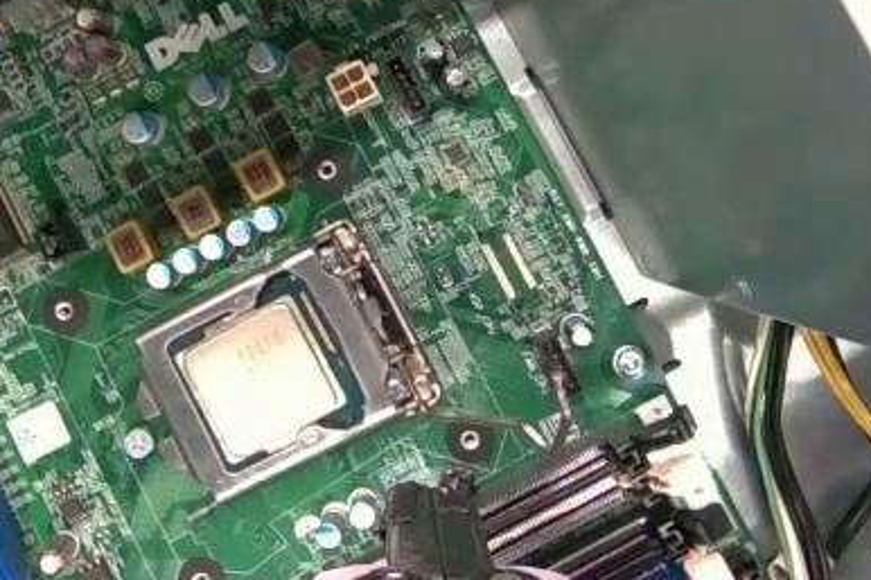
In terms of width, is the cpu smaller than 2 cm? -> no
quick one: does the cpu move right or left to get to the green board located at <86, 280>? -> left
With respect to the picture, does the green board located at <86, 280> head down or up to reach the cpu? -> down
